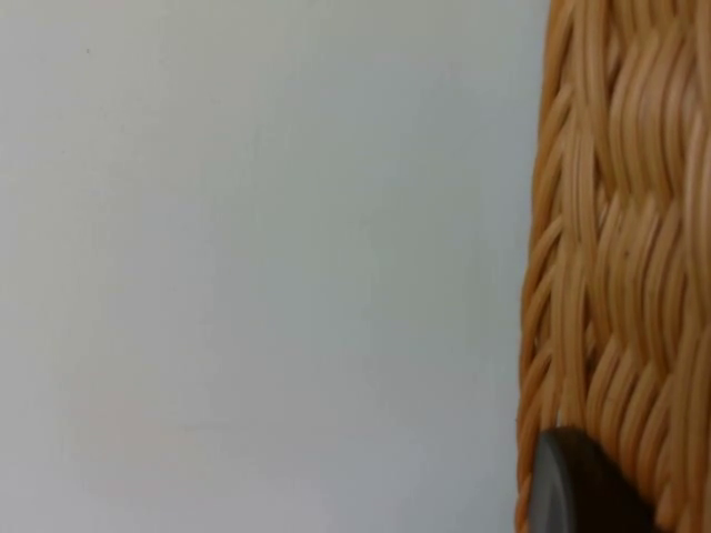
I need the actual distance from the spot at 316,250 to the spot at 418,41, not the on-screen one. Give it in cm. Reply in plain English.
approx 7.8 centimeters
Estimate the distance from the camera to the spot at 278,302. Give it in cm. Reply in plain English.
22.0 centimeters from the camera.
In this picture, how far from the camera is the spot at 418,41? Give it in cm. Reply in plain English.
The spot at 418,41 sits about 23.0 centimeters away.
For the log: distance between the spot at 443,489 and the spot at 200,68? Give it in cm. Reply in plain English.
My estimate is 16.7 centimeters.
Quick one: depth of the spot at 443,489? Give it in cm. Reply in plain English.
The depth is 25.1 centimeters.
